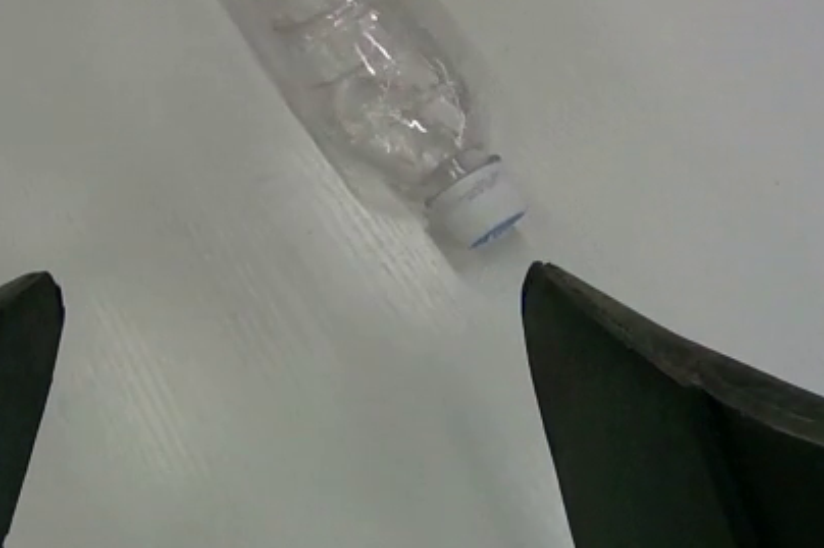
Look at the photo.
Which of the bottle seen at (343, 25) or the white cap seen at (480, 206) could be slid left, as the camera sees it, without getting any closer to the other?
the bottle
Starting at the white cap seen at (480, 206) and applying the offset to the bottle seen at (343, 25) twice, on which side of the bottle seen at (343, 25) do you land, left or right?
left
